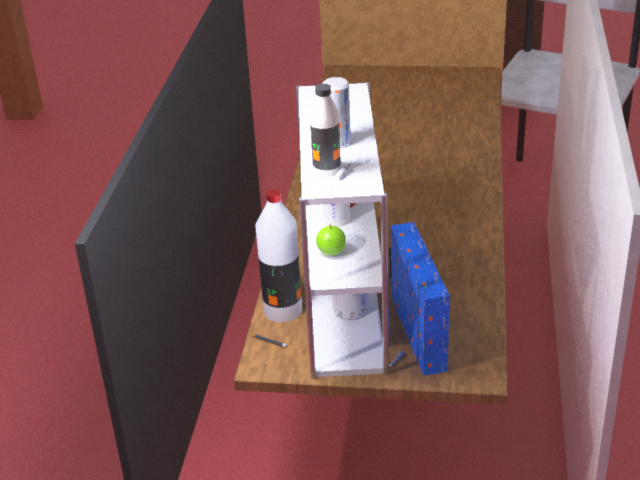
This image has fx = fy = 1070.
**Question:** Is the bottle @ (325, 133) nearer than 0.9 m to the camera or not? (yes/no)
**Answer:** no

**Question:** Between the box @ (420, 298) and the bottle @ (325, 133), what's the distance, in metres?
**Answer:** ~0.40 m

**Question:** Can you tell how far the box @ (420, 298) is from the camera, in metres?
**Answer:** ~2.13 m

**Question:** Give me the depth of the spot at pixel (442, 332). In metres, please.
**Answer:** ~2.16 m

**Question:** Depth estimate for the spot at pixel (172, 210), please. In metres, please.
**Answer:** ~2.68 m

